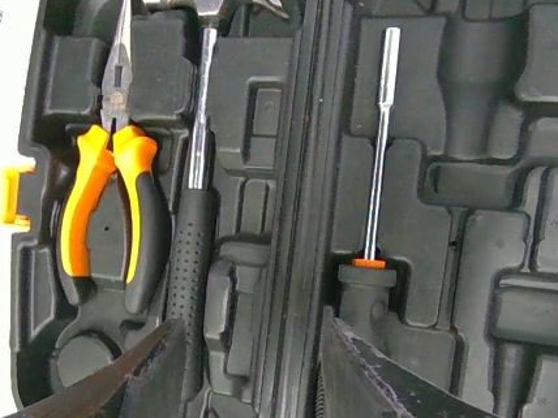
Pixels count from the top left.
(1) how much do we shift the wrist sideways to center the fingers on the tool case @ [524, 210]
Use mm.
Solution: Right: 111 millimeters.
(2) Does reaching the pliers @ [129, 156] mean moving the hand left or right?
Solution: Left.
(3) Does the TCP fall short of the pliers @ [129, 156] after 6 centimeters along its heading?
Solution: Yes.
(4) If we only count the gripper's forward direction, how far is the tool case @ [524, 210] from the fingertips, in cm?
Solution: 7.1 centimeters.
